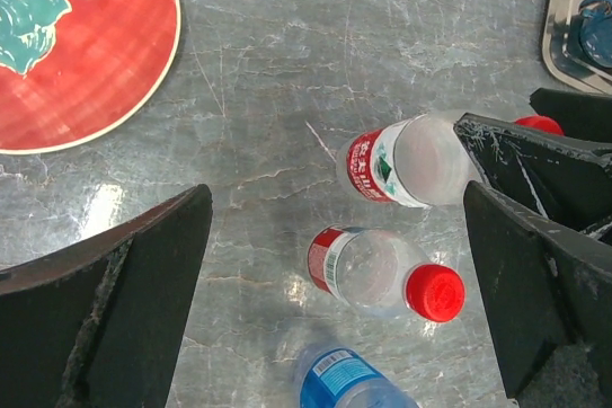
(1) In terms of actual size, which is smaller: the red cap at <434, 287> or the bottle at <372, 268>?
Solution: The red cap
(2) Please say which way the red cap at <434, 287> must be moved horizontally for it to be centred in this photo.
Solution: Left
